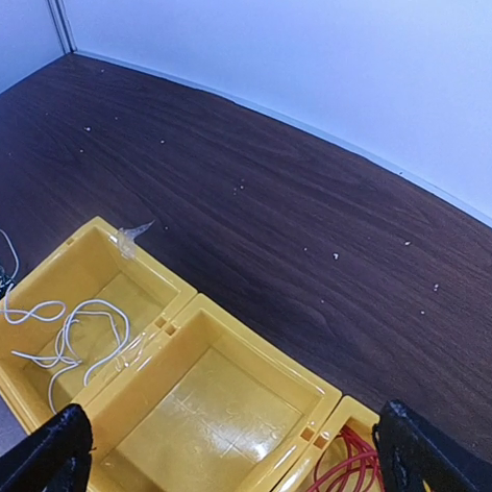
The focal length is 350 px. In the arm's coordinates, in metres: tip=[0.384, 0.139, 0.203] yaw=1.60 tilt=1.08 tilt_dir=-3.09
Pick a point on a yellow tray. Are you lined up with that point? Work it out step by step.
Yellow tray: pixel (216, 413)
Spot straight below the gripper: (243, 459)
Offset right in the image ≈ -0.021 m
Offset up in the image ≈ 0.039 m
Image right, in the arm's axes = (cos(yaw), sin(yaw)) = (cos(1.60), sin(1.60)) = (-0.029, 1.000)
Image up, in the arm's axes = (-sin(yaw), cos(yaw)) = (-1.000, -0.029)
Move = offset right × image right + offset up × image up = -0.021 × (-0.029, 1.000) + 0.039 × (-1.000, -0.029) = (-0.038, -0.022) m
Target = tip + move = (0.384, 0.139) + (-0.038, -0.022) = (0.346, 0.117) m
Length of the move = √((-0.038)² + (-0.022)²) = 0.044 m
Lined up (within 0.02 m)? 0.044 ≥ 0.02, so no
